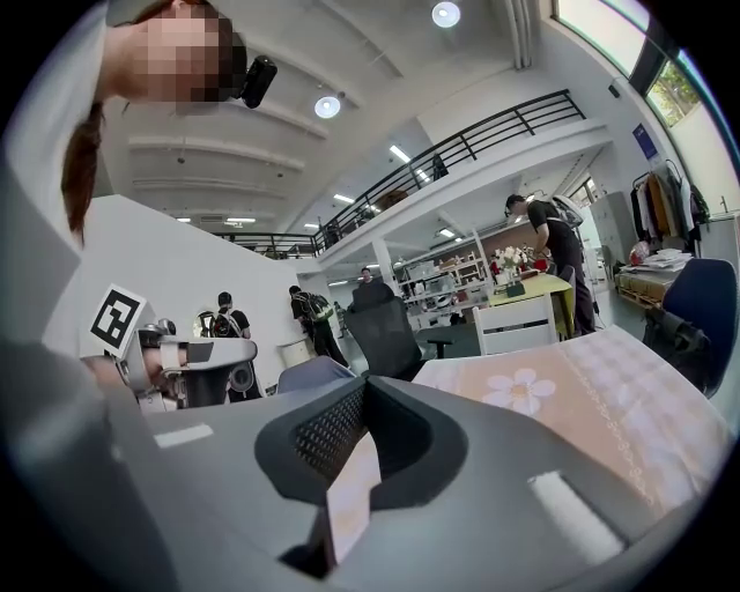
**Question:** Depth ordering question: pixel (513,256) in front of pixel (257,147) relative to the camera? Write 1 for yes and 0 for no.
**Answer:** 1

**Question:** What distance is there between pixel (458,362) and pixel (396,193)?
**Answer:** 14 feet.

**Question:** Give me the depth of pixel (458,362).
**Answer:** 2 feet.

